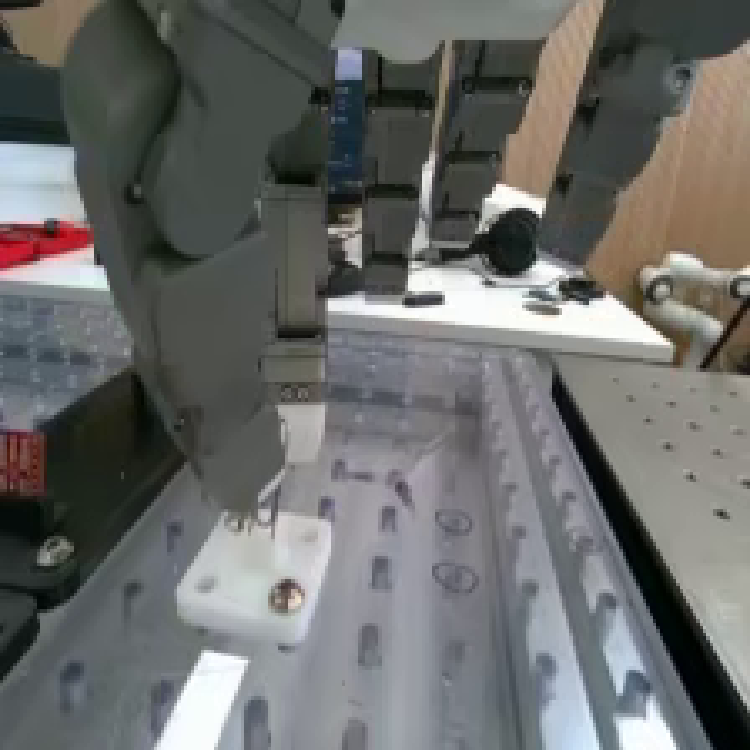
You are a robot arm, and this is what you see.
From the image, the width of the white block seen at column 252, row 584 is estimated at 4.0 centimeters.
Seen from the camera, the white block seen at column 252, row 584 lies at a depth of 13.5 centimeters.
